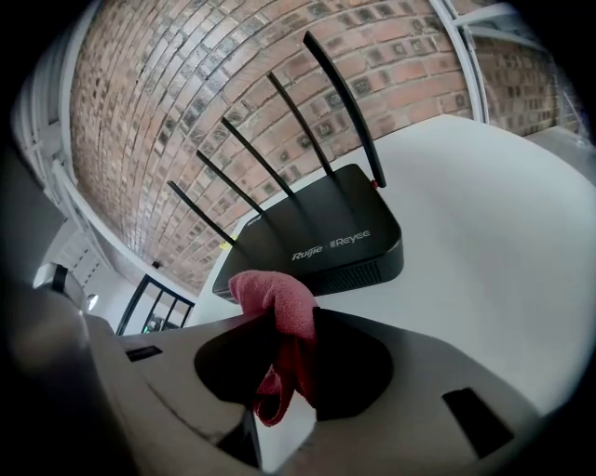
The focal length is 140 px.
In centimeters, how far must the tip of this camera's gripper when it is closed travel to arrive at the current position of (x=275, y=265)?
4.9

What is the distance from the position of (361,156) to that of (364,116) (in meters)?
0.130

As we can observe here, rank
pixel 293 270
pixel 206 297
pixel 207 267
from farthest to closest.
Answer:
1. pixel 207 267
2. pixel 206 297
3. pixel 293 270

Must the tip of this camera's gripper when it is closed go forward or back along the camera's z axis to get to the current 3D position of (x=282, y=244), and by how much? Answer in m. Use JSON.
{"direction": "forward", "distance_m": 0.057}

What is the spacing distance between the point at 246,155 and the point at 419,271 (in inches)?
20.02

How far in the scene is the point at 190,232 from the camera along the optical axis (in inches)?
28.11

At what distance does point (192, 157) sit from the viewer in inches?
16.14

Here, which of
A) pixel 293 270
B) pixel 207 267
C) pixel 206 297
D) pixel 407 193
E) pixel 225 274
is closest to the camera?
pixel 293 270

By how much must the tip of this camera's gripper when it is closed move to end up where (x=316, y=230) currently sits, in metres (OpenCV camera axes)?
(0.027, -0.062, 0.038)

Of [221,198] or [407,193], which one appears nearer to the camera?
[407,193]

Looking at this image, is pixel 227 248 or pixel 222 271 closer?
pixel 222 271

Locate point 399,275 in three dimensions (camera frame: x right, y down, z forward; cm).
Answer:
(9.3, 3.3, 11.0)

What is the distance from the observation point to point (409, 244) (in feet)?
0.395

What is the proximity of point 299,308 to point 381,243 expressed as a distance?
7.2 centimetres

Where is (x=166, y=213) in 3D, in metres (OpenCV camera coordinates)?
(-0.741, -0.147, 0.625)

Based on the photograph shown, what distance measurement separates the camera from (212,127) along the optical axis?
0.340 metres

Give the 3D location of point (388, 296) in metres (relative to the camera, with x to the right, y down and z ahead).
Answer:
(0.080, 0.050, 0.105)

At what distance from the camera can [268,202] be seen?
0.487 metres

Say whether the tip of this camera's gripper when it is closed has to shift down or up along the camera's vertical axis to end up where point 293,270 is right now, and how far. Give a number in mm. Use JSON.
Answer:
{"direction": "up", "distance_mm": 25}

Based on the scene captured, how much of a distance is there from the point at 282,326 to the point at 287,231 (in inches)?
4.50

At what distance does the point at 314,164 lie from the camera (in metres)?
0.408

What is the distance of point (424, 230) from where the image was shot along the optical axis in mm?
118

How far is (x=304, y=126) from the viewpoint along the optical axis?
183 mm

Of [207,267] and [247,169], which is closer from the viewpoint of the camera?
[247,169]

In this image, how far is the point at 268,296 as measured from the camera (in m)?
0.100

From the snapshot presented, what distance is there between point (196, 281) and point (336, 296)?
161.4cm
